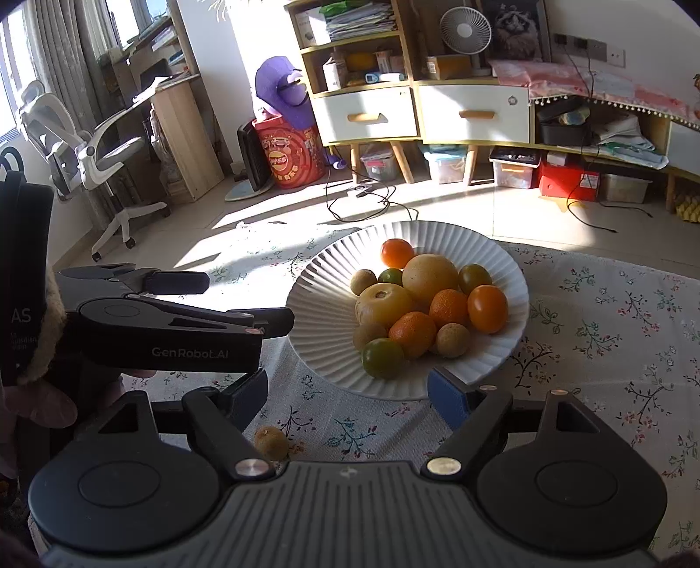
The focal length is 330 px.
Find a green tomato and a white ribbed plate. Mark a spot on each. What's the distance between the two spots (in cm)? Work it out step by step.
Green tomato: pixel (383, 355), depth ≈ 21.5 cm
White ribbed plate: pixel (322, 300), depth ≈ 30.0 cm
Offset across the image ≈ 5.9 cm
Depth offset = 30.0 - 21.5 = 8.5 cm
Distance = sqrt(offset across the image^2 + depth offset^2) = sqrt(5.9^2 + 8.5^2) = 10.3 cm
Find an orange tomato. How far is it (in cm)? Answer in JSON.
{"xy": [487, 304], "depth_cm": 22.2}
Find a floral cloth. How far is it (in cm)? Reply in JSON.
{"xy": [613, 332], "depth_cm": 22.2}
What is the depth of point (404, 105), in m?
0.935
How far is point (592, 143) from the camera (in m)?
0.739
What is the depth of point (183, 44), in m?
1.195
